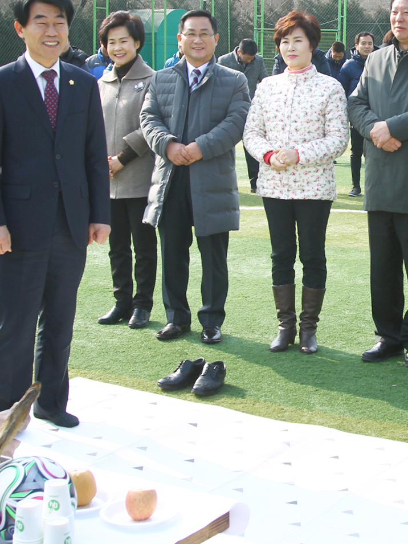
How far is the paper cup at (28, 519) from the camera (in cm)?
214.8
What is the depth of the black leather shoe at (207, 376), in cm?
448.8
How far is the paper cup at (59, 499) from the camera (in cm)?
219.1
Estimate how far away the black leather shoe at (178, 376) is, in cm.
454.3
